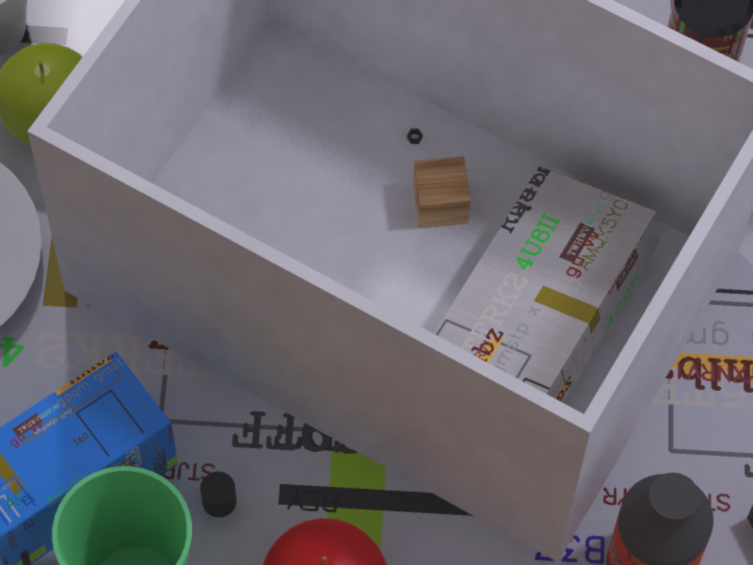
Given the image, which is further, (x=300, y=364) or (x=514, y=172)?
(x=514, y=172)

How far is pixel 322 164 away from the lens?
1694 mm

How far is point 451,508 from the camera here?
5.211 feet

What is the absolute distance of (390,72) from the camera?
1.711m

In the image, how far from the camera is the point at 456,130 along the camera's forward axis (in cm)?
170.7

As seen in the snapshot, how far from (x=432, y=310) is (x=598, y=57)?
0.215 metres

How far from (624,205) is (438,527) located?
24.9 centimetres

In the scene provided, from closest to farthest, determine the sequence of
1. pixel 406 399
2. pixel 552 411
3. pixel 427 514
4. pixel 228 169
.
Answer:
pixel 552 411 < pixel 406 399 < pixel 427 514 < pixel 228 169

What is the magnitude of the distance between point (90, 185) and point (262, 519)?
258 mm

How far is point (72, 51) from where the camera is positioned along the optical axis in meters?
1.671

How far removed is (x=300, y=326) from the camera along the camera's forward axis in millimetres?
1477

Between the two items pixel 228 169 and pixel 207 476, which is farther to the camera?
pixel 228 169

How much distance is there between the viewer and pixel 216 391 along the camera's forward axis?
63.86 inches

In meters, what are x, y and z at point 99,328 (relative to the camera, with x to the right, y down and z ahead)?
(-0.186, 0.031, 1.641)

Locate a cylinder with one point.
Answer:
(218, 494)

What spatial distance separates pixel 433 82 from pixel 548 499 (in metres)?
0.341

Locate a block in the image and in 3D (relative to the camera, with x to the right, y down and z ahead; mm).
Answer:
[441,192], at (44, -61, 1647)

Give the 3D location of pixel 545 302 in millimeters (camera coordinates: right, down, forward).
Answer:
(111, 13, 1599)

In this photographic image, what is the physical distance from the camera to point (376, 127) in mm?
1708
